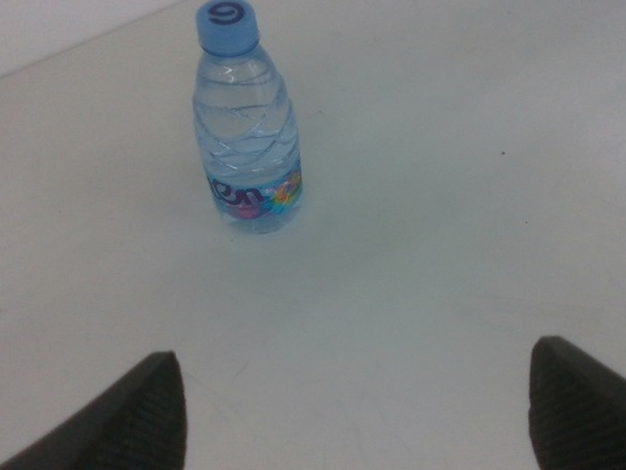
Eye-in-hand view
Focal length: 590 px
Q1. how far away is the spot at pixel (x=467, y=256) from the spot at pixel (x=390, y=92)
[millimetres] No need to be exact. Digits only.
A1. 180

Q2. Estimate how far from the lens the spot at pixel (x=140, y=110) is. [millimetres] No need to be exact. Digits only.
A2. 523

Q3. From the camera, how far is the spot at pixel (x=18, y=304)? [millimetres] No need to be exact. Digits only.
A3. 412

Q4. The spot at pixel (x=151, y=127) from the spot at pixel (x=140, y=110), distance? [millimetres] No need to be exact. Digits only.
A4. 26

